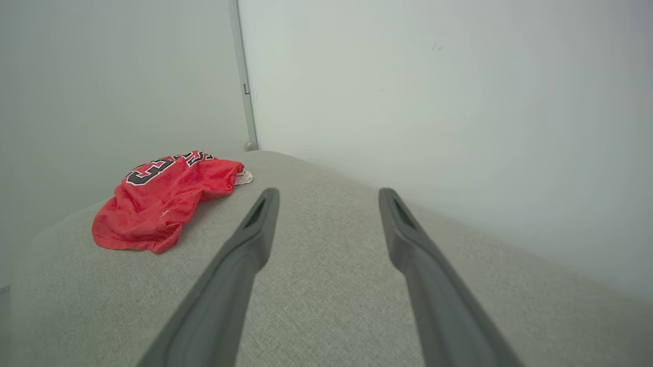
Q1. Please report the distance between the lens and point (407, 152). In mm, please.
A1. about 596 millimeters

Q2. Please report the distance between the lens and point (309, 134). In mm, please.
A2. about 803 millimeters

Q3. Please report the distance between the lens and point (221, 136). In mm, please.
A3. about 916 millimeters

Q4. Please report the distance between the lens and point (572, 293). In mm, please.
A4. about 279 millimeters

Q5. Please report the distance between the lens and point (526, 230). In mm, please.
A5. about 482 millimeters

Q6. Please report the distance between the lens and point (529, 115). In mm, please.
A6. about 421 millimeters

